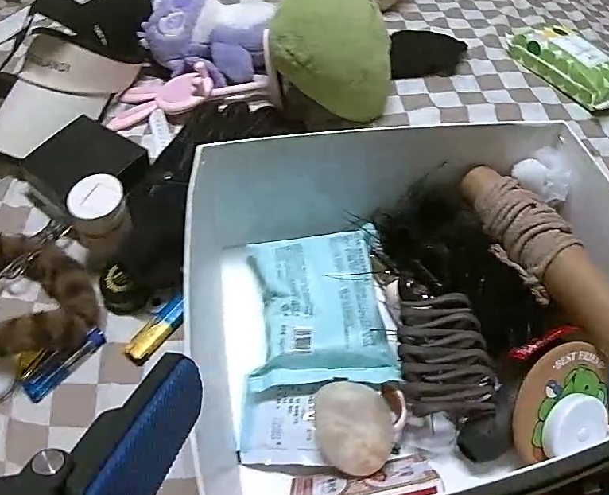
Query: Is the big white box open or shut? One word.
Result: Open
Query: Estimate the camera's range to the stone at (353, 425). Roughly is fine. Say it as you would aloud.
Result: twenty-nine centimetres
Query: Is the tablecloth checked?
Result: Yes, it has a checked pattern.
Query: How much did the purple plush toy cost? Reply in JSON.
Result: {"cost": null, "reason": "can't tell from the photo"}
